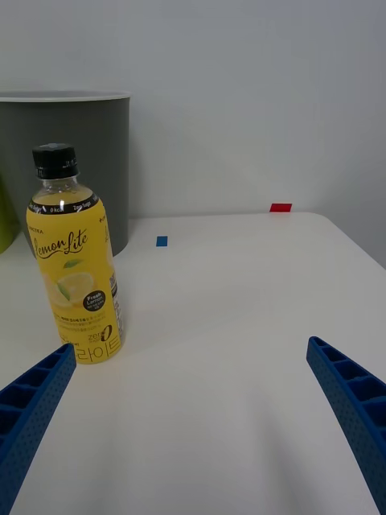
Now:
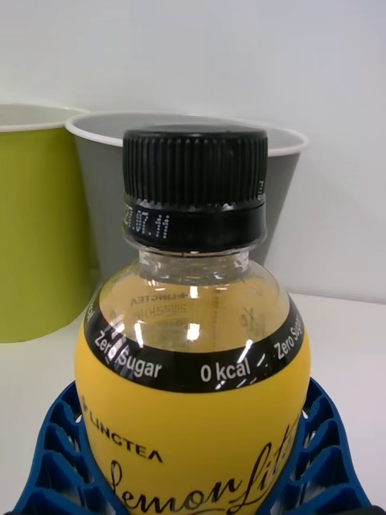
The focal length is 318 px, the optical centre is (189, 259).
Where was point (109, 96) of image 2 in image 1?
out of view
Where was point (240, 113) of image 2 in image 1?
[94, 84]
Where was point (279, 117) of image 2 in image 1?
[122, 84]
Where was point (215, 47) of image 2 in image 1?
[66, 38]
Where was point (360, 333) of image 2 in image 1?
[211, 230]
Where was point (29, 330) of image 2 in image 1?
out of view
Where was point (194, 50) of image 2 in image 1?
[51, 41]
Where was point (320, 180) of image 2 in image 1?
[162, 127]
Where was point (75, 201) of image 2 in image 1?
out of view
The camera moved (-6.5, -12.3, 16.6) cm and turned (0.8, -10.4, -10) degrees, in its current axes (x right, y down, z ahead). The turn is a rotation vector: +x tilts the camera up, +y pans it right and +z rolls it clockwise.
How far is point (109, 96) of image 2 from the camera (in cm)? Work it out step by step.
Match in image 1: out of view, so can't triangulate
Depth by eye: about 36.7 cm
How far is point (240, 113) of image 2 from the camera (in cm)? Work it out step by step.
Match in image 1: (94, 84)
Lens distortion: small
Corrected for the turn = (94, 84) rotated by (-0.8, 10.4, 10) degrees = (184, 86)
Shift in x = 184 - 240 = -56 px
Pixels from centre = 184 - 189 = -5 px
Depth = (focal length * move right - pixels from centre * move ahead) / shift = (318 * (-6.5) - (-5) * 16.6) / (-56) = (-2067 - (-83)) / (-56) = -1984 / (-56) = 35.4 cm
